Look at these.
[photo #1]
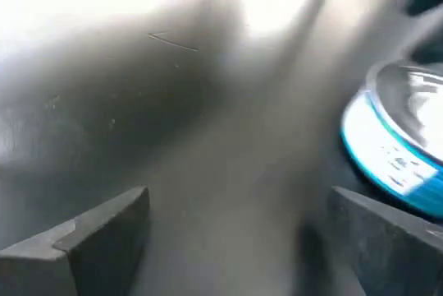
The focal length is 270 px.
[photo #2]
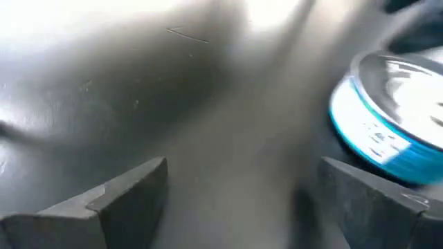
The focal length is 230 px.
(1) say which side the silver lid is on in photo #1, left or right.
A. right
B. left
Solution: A.
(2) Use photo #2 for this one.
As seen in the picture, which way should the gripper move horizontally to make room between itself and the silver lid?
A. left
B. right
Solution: A.
